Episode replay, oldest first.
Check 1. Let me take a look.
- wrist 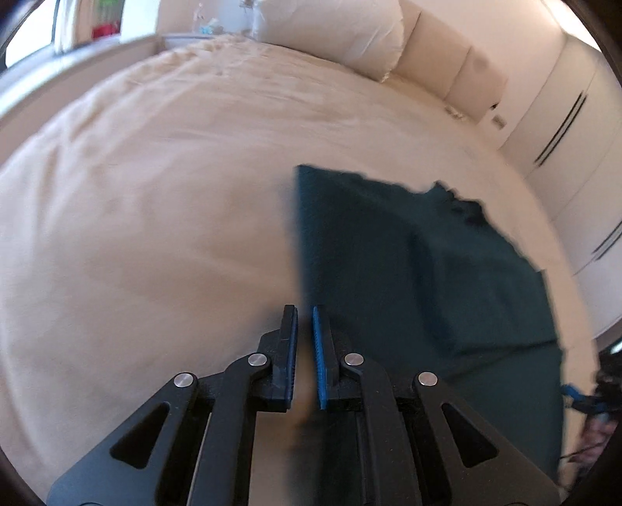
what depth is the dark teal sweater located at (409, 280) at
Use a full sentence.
The picture puts the dark teal sweater located at (409, 280) at a depth of 0.165 meters.
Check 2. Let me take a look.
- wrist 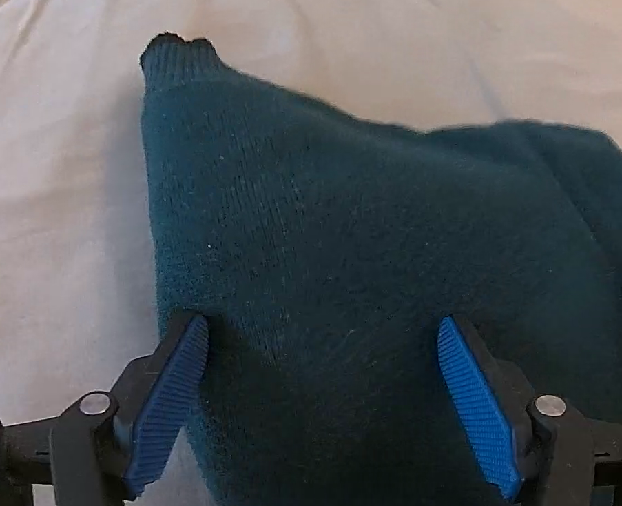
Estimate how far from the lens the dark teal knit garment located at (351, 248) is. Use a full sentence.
From the lens, the dark teal knit garment located at (351, 248) is about 0.139 meters away.
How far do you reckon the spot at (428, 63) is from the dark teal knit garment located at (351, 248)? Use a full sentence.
The segment joining the spot at (428, 63) and the dark teal knit garment located at (351, 248) has a length of 0.204 meters.
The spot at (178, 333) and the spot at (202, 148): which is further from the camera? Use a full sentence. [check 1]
Measured from the camera, the farther of the spot at (178, 333) and the spot at (202, 148) is the spot at (202, 148).
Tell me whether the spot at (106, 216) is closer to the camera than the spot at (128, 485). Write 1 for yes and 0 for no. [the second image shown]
0
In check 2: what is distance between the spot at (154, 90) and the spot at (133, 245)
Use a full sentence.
The distance from the spot at (154, 90) to the spot at (133, 245) is 0.070 meters.
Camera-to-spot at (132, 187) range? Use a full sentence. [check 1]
The camera sees the spot at (132, 187) at a depth of 0.146 meters.
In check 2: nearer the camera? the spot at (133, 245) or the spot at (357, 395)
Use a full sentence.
In the depth comparison of the spot at (133, 245) and the spot at (357, 395), the closer one is the spot at (357, 395).
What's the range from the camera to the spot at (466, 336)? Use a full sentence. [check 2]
The camera is separated from the spot at (466, 336) by 0.105 meters.
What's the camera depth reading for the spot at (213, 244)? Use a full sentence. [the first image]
In camera coordinates, the spot at (213, 244) has a depth of 0.146 meters.
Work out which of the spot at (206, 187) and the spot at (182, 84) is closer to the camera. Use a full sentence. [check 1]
Between the spot at (206, 187) and the spot at (182, 84), the lens is nearest to the spot at (206, 187).
